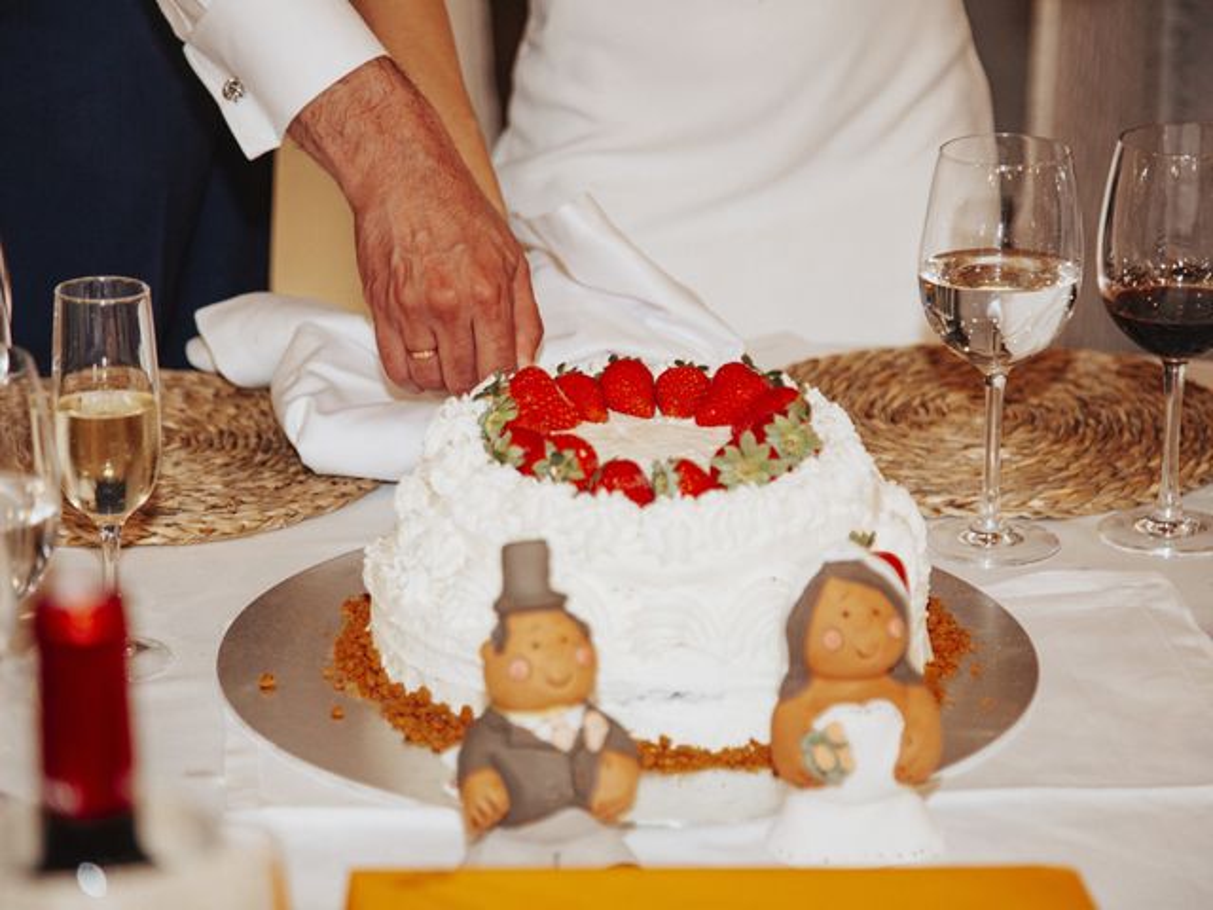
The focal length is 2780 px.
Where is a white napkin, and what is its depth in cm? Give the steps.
Position in the image: (391, 418)
Edges: (194, 364), (687, 289)
Span in pixels = sqrt((687 - 194)^2 + (364 - 289)^2) = 499 px
Real span: about 29.5 cm
Distance from the camera = focal length * real span / span in pixels = 2780 * 29.5 / 499 = 164.3 cm
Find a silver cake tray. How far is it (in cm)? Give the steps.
Position in the image: (429, 778)
Edges: (224, 692), (1026, 709)
Span in pixels = sqrt((1026 - 224)^2 + (709 - 692)^2) = 802 px
Real span: about 36.0 cm
Distance from the camera = focal length * real span / span in pixels = 2780 * 36.0 / 802 = 124.8 cm
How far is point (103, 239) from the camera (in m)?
2.02
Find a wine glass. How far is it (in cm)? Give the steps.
Position in the image: (999, 296)
Edges: (988, 565), (1003, 133)
Span in pixels = sqrt((1003 - 988)^2 + (565 - 133)^2) = 432 px
Real span: about 22.1 cm
Distance from the camera = focal length * real span / span in pixels = 2780 * 22.1 / 432 = 142.2 cm
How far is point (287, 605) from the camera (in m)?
1.36
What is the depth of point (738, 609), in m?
1.21
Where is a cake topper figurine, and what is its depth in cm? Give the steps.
Position in the image: (543, 734)
Edges: (527, 541), (554, 863)
Span in pixels = sqrt((554 - 527)^2 + (863 - 541)^2) = 323 px
Real span: about 12.1 cm
Distance from the camera = focal length * real span / span in pixels = 2780 * 12.1 / 323 = 104.1 cm
